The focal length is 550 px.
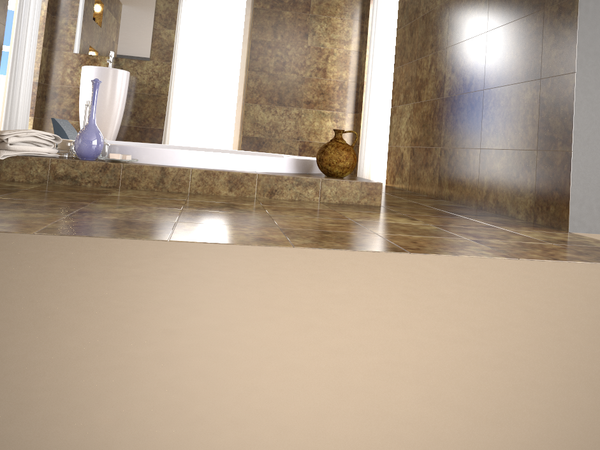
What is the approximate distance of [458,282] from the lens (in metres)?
1.29

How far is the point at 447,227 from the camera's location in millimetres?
2279

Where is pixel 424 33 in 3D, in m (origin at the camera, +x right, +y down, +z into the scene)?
(0.99, -1.50, 4.15)

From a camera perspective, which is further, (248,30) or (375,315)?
(248,30)

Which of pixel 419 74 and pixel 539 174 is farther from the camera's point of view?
pixel 419 74

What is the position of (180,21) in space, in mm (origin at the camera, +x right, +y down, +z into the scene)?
(-1287, -2147, 5628)

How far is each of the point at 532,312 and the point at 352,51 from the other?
535 cm

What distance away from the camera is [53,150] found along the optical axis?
9.06 feet

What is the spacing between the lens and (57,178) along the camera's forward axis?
106 inches

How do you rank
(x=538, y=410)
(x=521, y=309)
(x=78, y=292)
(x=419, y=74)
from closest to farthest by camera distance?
(x=538, y=410)
(x=78, y=292)
(x=521, y=309)
(x=419, y=74)

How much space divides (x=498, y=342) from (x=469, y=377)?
0.55ft

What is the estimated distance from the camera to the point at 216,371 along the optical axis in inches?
27.7

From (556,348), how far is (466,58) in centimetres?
292

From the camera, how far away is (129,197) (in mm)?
2380

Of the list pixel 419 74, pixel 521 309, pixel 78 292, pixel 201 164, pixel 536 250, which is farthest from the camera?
pixel 419 74

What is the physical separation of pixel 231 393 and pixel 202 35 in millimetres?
5576

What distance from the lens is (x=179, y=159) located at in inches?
114

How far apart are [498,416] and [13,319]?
64 centimetres

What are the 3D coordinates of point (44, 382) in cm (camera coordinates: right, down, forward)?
(-27, 16, 64)

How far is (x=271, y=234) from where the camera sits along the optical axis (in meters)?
1.72

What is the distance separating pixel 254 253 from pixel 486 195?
214cm

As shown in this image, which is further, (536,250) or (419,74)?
(419,74)

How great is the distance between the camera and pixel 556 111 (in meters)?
2.52
